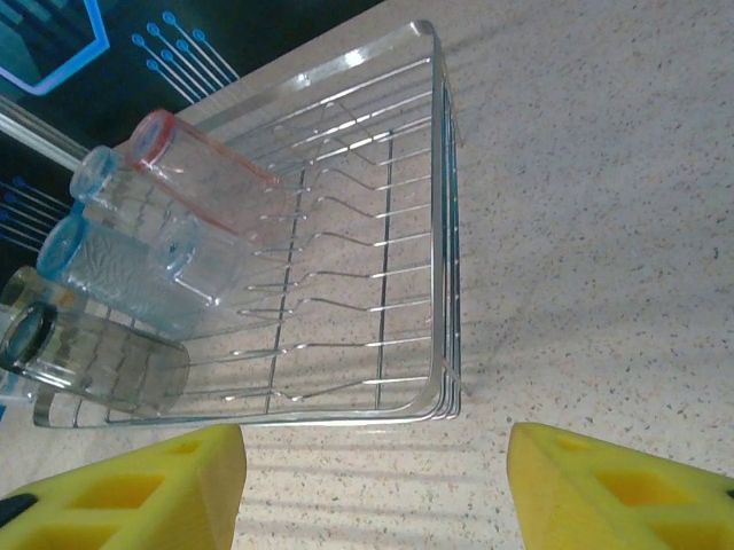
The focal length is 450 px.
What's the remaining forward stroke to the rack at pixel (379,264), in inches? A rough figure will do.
12
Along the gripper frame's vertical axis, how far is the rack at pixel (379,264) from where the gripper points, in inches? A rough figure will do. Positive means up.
-4
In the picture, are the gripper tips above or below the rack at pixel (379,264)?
below
